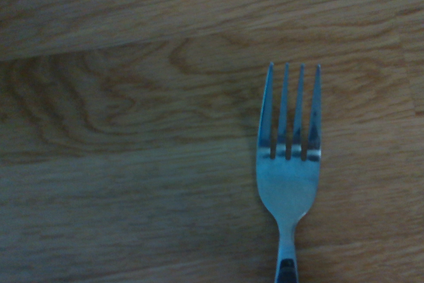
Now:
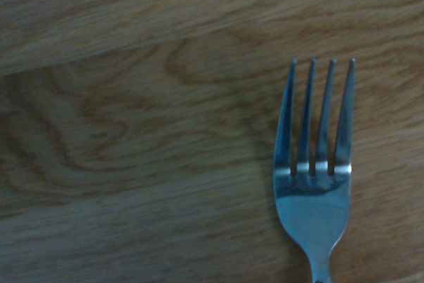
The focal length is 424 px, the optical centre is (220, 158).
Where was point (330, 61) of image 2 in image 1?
[301, 65]
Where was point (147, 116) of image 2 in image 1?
[151, 96]
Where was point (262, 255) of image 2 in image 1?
[228, 213]
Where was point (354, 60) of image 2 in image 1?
[319, 65]
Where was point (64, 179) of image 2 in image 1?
[82, 137]
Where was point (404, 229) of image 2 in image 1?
[348, 205]
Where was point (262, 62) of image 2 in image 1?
[246, 61]
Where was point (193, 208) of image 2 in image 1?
[178, 170]
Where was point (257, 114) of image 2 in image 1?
[238, 102]
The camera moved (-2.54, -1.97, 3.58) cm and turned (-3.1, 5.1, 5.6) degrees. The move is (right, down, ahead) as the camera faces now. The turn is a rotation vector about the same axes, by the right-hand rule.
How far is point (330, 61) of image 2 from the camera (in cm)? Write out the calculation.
In image 1: (301, 65)
Lens distortion: small
Corrected for the turn = (301, 65) rotated by (3.1, -5.1, -5.6) degrees = (253, 36)
Disparity in x = 253 − 330 = -77 px
Pixels from centre = 253 − 220 = 33 px
Depth = (focal length × move right − pixels from centre × move ahead) / disparity = (424 × (-2.54) − 33 × 3.58) / (-77) = (-1076.96 − 118.14) / (-77) = -1195.1 / (-77) = 15.5 cm
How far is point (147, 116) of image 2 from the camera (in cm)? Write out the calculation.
In image 1: (151, 96)
Lens distortion: small
Corrected for the turn = (151, 96) rotated by (3.1, -5.1, -5.6) degrees = (104, 80)
Disparity in x = 104 − 147 = -43 px
Pixels from centre = 104 − 220 = -116 px
Depth = (focal length × move right − pixels from centre × move ahead) / disparity = (424 × (-2.54) − (-116) × 3.58) / (-43) = (-1076.96 − (-415.28)) / (-43) = -661.68 / (-43) = 15.4 cm
